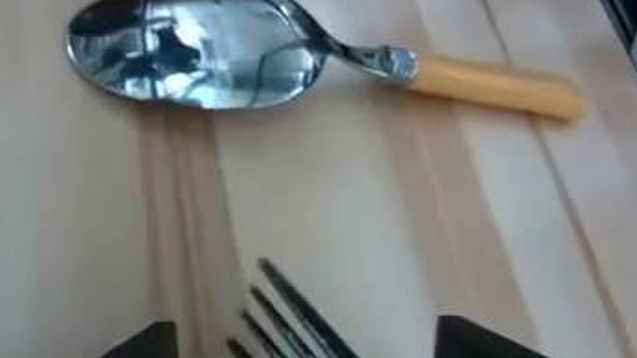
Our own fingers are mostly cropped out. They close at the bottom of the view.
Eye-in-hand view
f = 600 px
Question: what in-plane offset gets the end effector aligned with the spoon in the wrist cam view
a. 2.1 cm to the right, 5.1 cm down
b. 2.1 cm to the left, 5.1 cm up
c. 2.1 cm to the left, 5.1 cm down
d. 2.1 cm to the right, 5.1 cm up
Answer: b. 2.1 cm to the left, 5.1 cm up

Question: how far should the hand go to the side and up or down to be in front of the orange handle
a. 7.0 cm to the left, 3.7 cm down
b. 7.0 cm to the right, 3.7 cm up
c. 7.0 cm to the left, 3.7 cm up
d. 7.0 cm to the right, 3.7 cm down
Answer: b. 7.0 cm to the right, 3.7 cm up

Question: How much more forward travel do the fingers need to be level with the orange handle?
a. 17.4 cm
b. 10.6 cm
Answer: b. 10.6 cm

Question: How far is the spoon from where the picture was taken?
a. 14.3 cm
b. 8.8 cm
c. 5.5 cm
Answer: a. 14.3 cm

